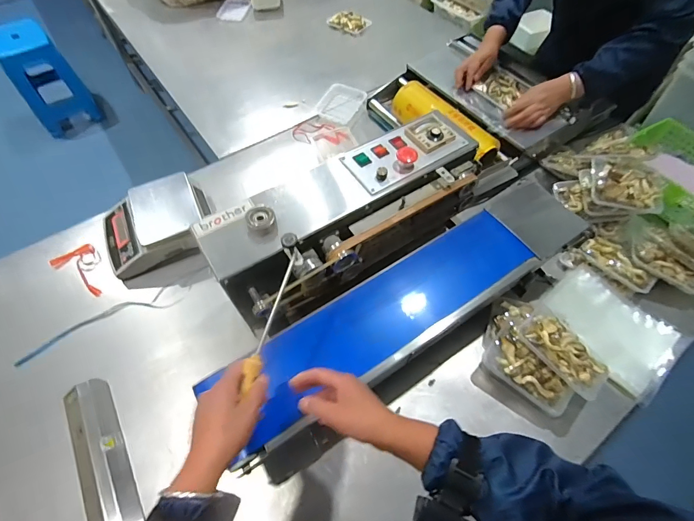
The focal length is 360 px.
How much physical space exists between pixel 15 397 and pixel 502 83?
1393mm

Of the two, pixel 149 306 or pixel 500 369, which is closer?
pixel 500 369

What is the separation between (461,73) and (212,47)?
1042 mm

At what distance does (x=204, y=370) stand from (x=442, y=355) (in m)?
0.515

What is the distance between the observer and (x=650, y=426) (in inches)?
61.55

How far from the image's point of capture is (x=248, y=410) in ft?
1.374

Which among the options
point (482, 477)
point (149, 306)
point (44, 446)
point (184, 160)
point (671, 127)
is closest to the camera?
point (482, 477)

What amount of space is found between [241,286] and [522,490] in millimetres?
615

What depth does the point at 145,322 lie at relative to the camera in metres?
0.810

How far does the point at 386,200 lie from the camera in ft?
2.128

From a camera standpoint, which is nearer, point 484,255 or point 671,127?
point 484,255

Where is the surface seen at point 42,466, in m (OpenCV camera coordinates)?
(-0.547, 0.370, 0.645)

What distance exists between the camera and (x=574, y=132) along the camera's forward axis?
3.486ft

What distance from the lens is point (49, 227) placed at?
211.1cm

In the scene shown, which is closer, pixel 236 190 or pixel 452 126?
pixel 452 126

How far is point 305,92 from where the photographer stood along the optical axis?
121.8cm

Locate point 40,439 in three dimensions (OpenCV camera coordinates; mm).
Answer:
(-568, 332, 665)

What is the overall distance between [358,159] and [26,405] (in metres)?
0.802

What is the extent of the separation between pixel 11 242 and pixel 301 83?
6.749ft

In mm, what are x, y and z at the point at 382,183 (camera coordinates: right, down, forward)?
(65, -140, 651)

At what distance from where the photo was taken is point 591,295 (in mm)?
796

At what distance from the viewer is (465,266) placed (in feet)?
2.377

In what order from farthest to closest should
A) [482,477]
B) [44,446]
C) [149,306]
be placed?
[149,306], [44,446], [482,477]
